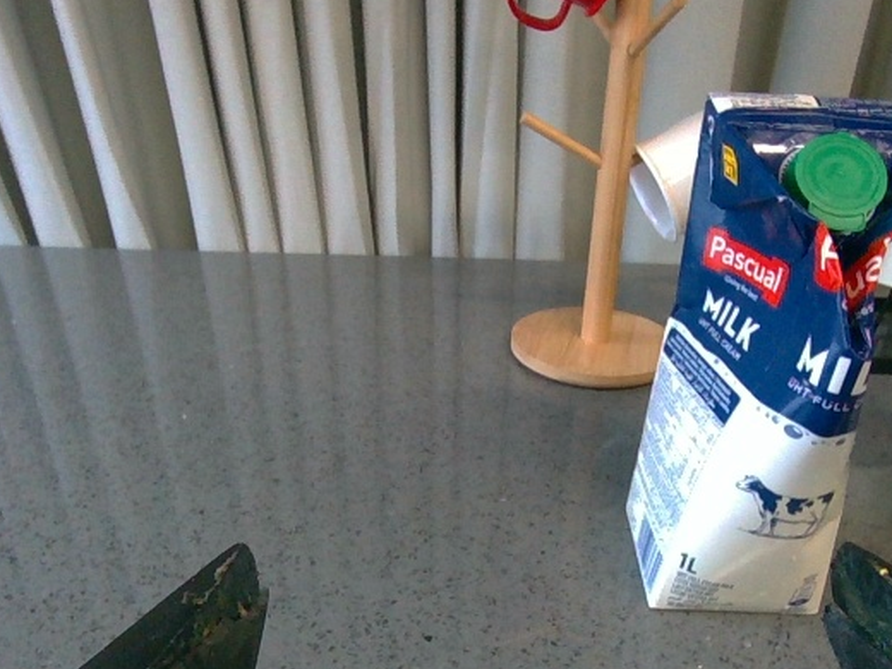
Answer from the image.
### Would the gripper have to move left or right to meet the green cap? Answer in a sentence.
To center on the green cap, the arm must translate right.

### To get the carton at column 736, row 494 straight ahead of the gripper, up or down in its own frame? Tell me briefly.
You'd move down.

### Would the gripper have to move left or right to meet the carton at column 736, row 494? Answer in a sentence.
To center on the carton, the arm must translate right.

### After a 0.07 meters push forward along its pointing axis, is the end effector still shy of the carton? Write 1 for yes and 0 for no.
1

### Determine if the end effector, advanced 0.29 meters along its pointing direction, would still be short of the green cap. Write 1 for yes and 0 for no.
0

